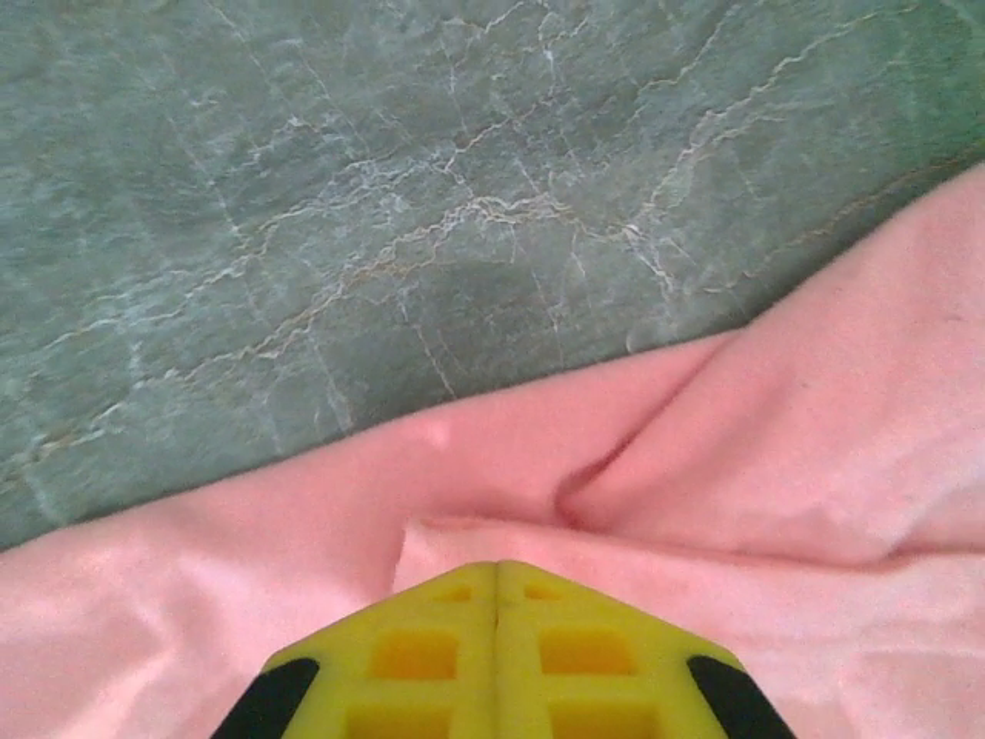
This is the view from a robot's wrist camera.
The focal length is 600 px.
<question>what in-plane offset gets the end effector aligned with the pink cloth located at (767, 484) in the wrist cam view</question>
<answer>Needs 5 cm right and 0 cm up to point at the pink cloth.</answer>
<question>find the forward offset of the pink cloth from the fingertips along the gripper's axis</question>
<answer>3 cm ahead.</answer>
